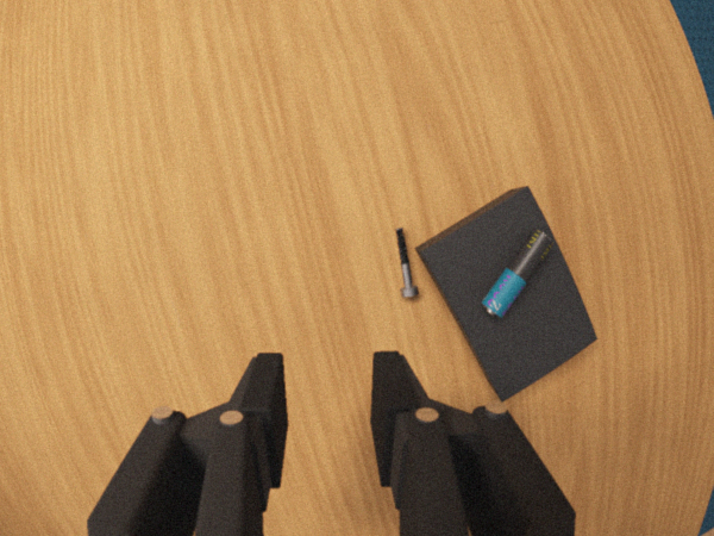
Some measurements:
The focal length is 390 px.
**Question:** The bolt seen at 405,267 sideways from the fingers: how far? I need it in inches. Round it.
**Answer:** 2 inches right, roughly.

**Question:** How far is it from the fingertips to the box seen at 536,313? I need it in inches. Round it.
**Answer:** Close to 6 inches.

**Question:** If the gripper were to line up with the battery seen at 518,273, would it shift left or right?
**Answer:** Should be right.

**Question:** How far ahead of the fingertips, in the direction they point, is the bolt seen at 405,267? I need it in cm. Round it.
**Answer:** About 13 centimeters, forward only.

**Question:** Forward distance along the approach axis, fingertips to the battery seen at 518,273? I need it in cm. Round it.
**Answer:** Approx. 9 centimeters.

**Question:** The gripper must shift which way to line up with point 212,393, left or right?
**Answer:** Left for point 212,393.

